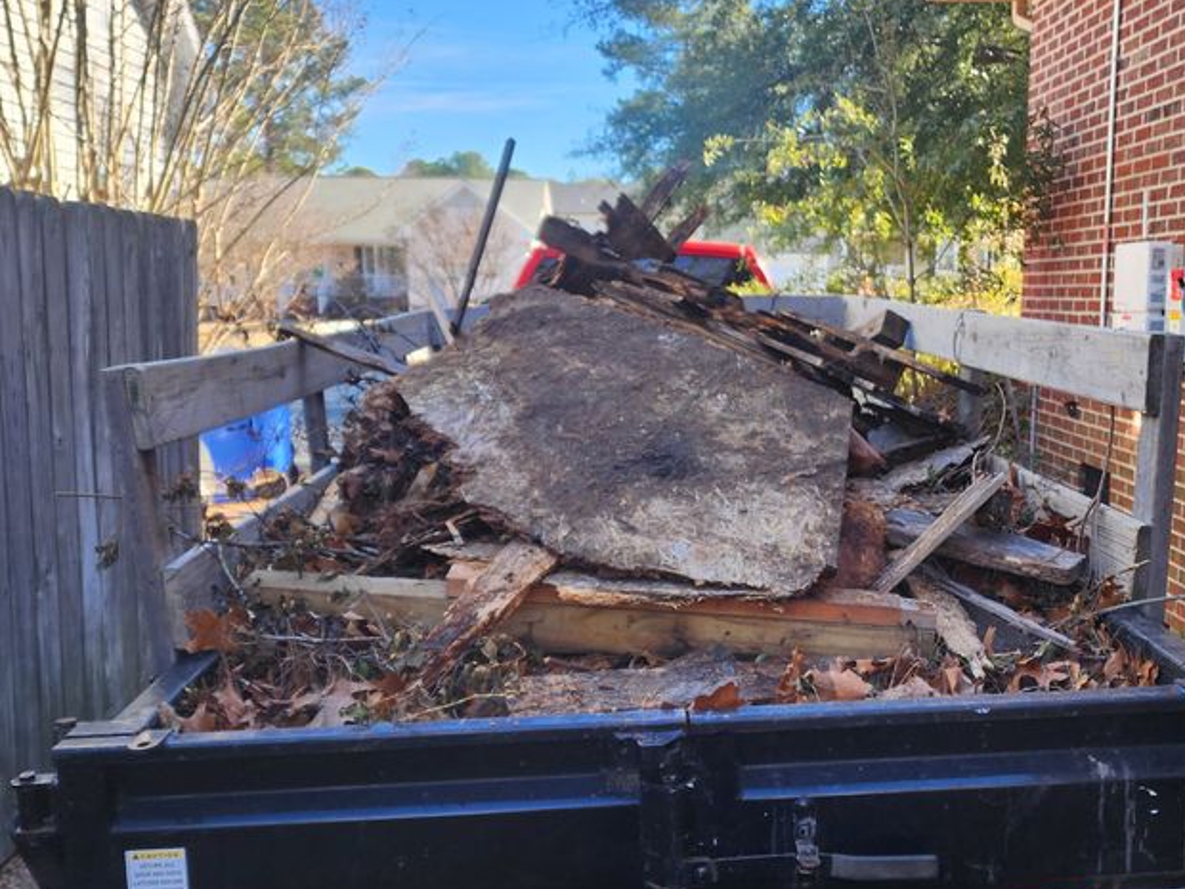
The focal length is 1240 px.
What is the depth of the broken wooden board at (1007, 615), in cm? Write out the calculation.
Edges: (937, 581), (1077, 650)
Actual size ~ 38.2 cm
Apparent size = sqrt((1077 - 937)**2 + (650 - 581)**2) = 156 px
Distance from the camera = focal length * actual size / apparent size = 1240 * 38.2 / 156 = 303.6 cm
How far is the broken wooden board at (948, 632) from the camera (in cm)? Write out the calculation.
Edges: (921, 575), (985, 678)
Actual size ~ 29.1 cm
Apparent size = sqrt((985 - 921)**2 + (678 - 575)**2) = 121 px
Distance from the camera = focal length * actual size / apparent size = 1240 * 29.1 / 121 = 298.2 cm
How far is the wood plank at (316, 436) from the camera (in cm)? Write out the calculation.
Edges: (313, 392), (322, 468)
Actual size ~ 29.4 cm
Apparent size = sqrt((322 - 313)**2 + (468 - 392)**2) = 77 px
Distance from the camera = focal length * actual size / apparent size = 1240 * 29.4 / 77 = 473.5 cm
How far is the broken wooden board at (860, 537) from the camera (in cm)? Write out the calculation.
Edges: (869, 500), (857, 589)
Actual size ~ 23.7 cm
Apparent size = sqrt((869 - 857)**2 + (589 - 500)**2) = 90 px
Distance from the camera = focal length * actual size / apparent size = 1240 * 23.7 / 90 = 326.5 cm
